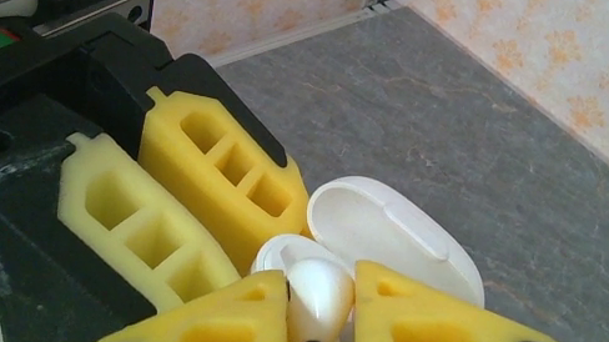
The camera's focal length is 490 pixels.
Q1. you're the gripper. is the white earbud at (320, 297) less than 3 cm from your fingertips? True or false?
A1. True

